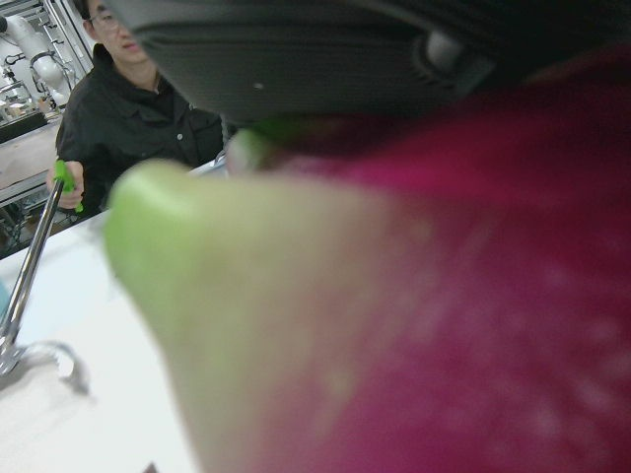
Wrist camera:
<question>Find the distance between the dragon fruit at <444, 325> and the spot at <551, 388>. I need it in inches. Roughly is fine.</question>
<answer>Straight line: 1 in.</answer>
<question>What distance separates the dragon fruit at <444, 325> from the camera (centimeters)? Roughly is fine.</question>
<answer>The depth is 9 cm.</answer>
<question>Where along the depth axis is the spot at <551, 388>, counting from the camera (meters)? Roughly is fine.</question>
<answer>That's 0.08 m.</answer>
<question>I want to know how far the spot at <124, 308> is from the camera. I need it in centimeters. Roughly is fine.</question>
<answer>It's roughly 47 cm from the lens.</answer>
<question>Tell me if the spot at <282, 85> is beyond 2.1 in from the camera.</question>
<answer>yes</answer>
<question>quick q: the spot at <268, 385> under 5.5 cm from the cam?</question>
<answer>no</answer>
